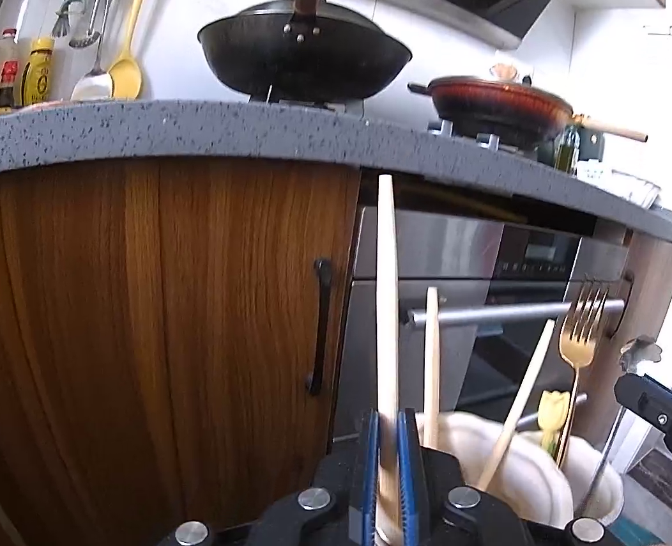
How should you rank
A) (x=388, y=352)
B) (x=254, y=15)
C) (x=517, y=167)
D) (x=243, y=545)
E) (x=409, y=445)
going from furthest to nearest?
(x=254, y=15)
(x=517, y=167)
(x=388, y=352)
(x=409, y=445)
(x=243, y=545)

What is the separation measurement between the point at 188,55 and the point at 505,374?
893 millimetres

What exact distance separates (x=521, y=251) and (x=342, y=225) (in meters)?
0.267

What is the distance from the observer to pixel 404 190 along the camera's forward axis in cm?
42.9

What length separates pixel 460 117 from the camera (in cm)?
74.0

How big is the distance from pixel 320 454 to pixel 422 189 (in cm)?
34.6

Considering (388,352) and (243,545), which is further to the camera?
(388,352)

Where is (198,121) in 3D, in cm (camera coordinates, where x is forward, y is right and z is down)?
(27.2, -10.6, -11.7)

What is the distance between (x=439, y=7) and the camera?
0.840m

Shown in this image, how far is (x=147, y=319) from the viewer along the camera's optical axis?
1.078 feet

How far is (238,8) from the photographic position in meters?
0.727

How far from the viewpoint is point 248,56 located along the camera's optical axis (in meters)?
0.496

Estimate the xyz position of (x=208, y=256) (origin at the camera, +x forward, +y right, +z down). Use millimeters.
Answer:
(337, -113, -16)

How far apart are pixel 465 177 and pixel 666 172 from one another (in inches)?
37.66

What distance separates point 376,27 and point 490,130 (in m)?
0.331

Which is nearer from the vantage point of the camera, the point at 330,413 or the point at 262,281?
the point at 262,281

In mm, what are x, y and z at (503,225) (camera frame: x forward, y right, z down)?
(462, 208, -64)

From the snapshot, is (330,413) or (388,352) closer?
(388,352)

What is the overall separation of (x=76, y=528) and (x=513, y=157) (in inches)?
27.56

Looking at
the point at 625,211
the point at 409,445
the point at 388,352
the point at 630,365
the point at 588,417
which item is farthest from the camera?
the point at 588,417

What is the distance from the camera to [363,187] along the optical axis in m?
0.385

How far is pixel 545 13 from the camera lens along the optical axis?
1.010m

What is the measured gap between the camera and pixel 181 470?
38.6 centimetres
